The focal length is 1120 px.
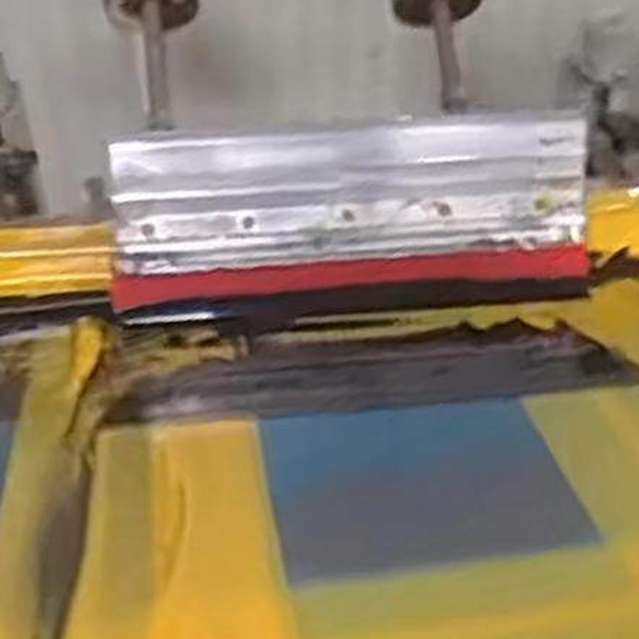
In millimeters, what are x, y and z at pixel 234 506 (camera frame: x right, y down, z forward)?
(-44, 97, 577)

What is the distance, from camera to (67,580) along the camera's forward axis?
20.91 inches

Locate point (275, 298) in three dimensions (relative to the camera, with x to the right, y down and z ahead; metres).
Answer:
(-0.031, -0.014, 0.810)

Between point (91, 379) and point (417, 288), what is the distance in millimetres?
246

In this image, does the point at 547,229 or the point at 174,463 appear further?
the point at 547,229

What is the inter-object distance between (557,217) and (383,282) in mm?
134

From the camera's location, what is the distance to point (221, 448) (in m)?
0.630

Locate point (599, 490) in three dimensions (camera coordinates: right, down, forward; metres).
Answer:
(0.148, 0.091, 0.578)

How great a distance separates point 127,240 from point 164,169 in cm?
5.5

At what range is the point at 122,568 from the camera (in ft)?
1.768

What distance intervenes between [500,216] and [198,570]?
385mm

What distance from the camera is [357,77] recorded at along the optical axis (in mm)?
1325

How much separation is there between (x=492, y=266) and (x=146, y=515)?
35.1 centimetres

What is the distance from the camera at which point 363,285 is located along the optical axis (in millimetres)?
817

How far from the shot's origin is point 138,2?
969 mm

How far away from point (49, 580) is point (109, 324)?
29.3cm

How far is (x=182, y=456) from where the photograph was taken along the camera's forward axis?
0.627 m

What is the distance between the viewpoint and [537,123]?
2.590 feet

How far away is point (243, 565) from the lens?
52.8 centimetres
